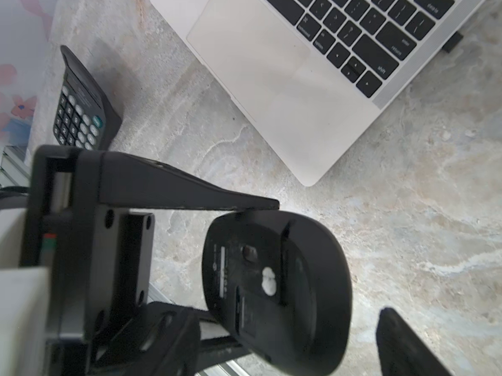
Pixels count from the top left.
Operator: If a cord tied at the lens exactly reached the wireless mouse receiver, would it be too short for the black oval mouse?
Robot: no
Operator: If this photo were flipped top to bottom, which half would the wireless mouse receiver appear in, right or left?
Robot: right
Operator: To make the black oval mouse as far from the camera as the wireless mouse receiver, which way would the black oval mouse need to move, away from the camera or toward the camera?
Robot: away from the camera
Operator: After the wireless mouse receiver and the black oval mouse trade places, the black oval mouse ends up on which side of where it started in the image, right or left?
Robot: right
